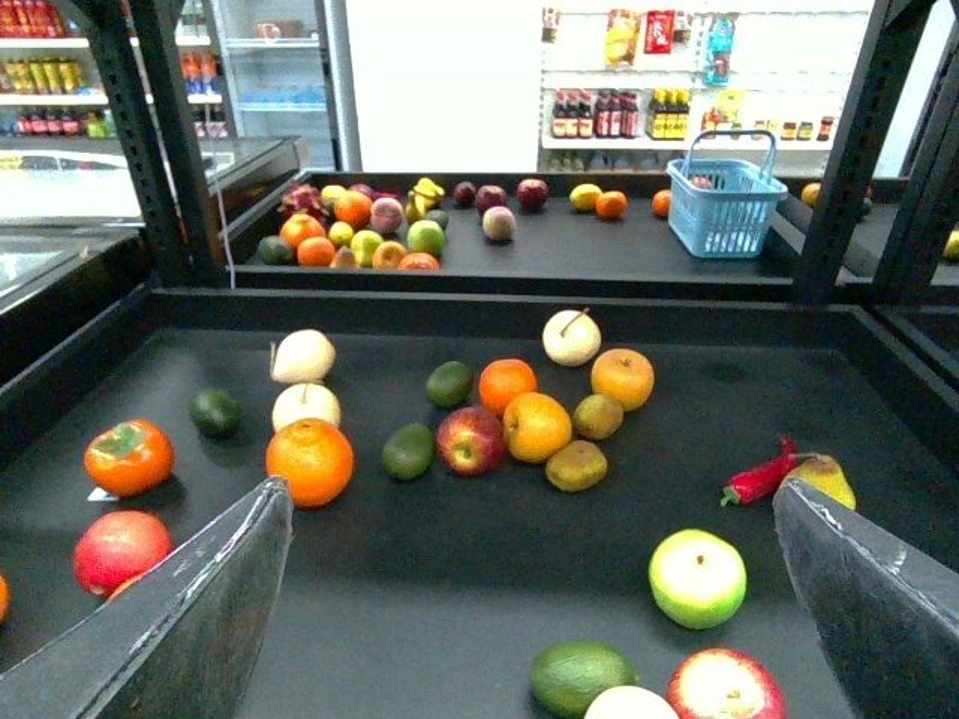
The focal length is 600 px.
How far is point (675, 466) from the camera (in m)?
0.736
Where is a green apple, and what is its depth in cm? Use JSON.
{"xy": [697, 577], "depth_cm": 52.4}
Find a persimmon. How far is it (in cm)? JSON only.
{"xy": [129, 454], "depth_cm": 67.1}
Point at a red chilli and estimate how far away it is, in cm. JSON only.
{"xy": [757, 477], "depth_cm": 67.9}
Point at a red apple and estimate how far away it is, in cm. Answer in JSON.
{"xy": [472, 441], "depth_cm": 69.8}
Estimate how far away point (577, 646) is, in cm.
49.1
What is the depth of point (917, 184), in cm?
92.5
